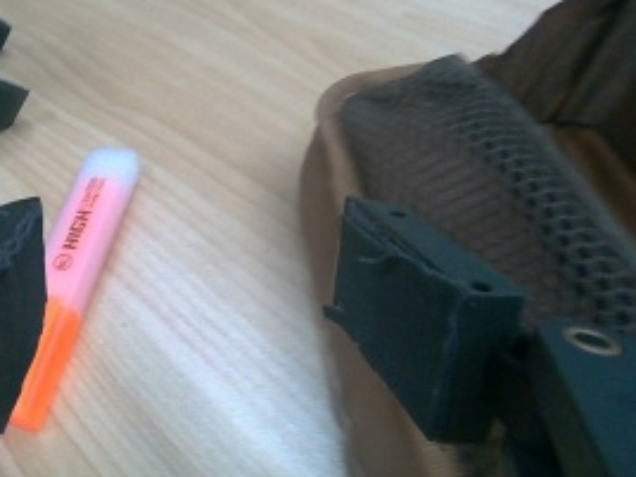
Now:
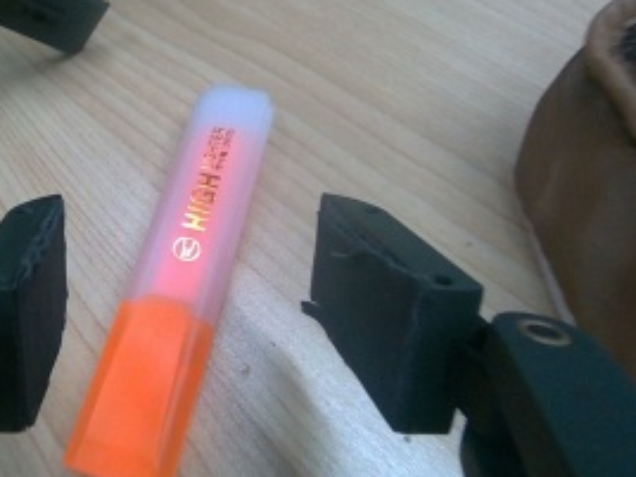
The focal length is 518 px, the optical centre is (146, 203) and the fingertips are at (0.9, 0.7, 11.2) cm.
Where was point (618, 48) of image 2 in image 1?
[337, 114]
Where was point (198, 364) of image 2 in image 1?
[66, 338]
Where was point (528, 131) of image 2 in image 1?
[302, 170]
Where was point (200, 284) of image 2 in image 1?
[70, 284]
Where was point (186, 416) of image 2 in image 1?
[55, 371]
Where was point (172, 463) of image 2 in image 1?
[43, 403]
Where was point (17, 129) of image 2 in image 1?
out of view
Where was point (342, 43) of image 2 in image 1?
[203, 112]
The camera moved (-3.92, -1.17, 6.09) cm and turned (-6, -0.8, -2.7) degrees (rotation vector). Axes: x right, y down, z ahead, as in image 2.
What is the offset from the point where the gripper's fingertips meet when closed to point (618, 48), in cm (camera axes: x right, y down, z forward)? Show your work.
Match in image 1: (337, 114)
Lens distortion: small
Without the rotation = (337, 114) rotated by (6, 0.8, 2.7) degrees = (355, 66)
Parallax in x = 355 - 618 = -263 px
Pixels from centre = 355 - 146 = 209 px
Depth = (focal length × move right - pixels from centre × move ahead) / parallax = (518 × (-3.92) - 209 × 6.09) / (-263) = (-2030.56 - 1272.81) / (-263) = -3303.37 / (-263) = 12.6 cm
Right of the camera = (x - centre x) × depth / focal length = (618 - 146) × 12.6 / 518 = 11.5 cm
Down from the camera = (y - centre y) × depth / focal length = (48 - 203) × 12.6 / 518 = -3.8 cm
Offset = (right, down, depth) - fingertips = (11.5, -3.8, 12.6) - (0.9, 0.7, 11.2) = (10.6, -4.5, 1.4) cm
Between the fingers? no
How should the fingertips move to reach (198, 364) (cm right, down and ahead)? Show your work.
Match in image 1: (66, 338)
Lens distortion: small
Without the rotation = (66, 338) rotated by (6, 0.8, 2.7) degrees = (70, 278)
Parallax in x = 70 - 198 = -128 px
Pixels from centre = 70 - 146 = -76 px
Depth = (focal length × move right - pixels from centre × move ahead) / parallax = (518 × (-3.92) - (-76) × 6.09) / (-128) = (-2030.56 - (-462.84)) / (-128) = -1567.72 / (-128) = 12.2 cm
Right of the camera = (x - centre x) × depth / focal length = (198 - 146) × 12.2 / 518 = 1.2 cm
Down from the camera = (y - centre y) × depth / focal length = (364 - 203) × 12.2 / 518 = 3.8 cm
Offset = (right, down, depth) - fingertips = (1.2, 3.8, 12.2) - (0.9, 0.7, 11.2) = (0.3, 3.1, 1.0) cm
Between the fingers? no
